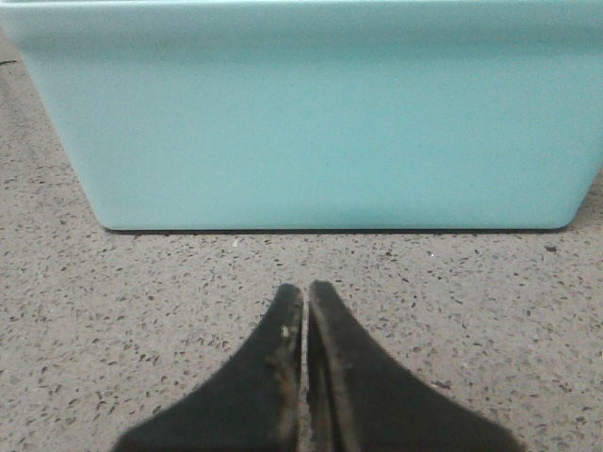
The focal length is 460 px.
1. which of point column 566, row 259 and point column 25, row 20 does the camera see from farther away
Of point column 566, row 259 and point column 25, row 20, the more distant from the viewpoint is point column 566, row 259.
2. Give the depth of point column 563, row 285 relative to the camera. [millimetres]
Judging by eye, point column 563, row 285 is 190 millimeters from the camera.
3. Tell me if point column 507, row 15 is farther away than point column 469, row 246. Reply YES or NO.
NO
